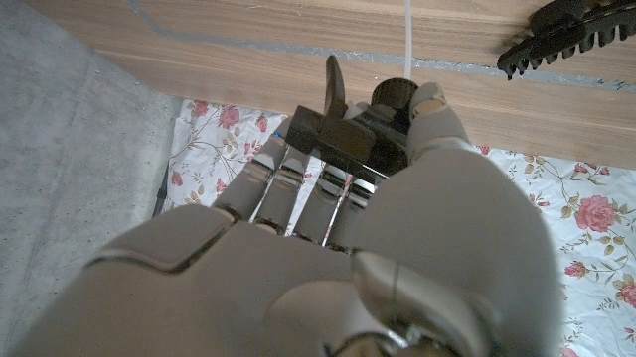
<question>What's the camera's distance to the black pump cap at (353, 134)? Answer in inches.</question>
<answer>4.1 in.</answer>
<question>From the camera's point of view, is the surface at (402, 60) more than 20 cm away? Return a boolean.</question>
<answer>True</answer>
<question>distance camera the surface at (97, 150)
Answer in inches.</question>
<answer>19.9 in.</answer>
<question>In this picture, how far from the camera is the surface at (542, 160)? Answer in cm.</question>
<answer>54.2 cm.</answer>
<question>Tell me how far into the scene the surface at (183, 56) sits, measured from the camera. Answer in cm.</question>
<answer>41.6 cm.</answer>
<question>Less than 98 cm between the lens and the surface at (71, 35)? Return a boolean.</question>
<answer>True</answer>
